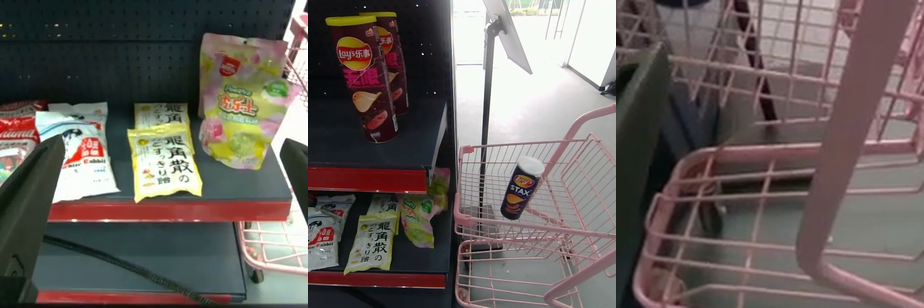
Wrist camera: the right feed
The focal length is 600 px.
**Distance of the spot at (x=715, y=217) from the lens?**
approx. 107.5 centimetres

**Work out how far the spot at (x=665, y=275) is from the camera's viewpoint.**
approx. 94.6 centimetres

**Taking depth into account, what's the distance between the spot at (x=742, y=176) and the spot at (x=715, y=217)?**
approx. 8.5 centimetres

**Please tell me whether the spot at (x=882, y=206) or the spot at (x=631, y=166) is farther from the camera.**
the spot at (x=882, y=206)

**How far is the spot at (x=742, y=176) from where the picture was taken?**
approx. 108.1 centimetres

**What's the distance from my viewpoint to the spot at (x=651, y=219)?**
approx. 98.1 centimetres

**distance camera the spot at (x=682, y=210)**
approx. 107.0 centimetres

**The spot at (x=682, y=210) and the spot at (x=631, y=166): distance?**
approx. 97.4 centimetres

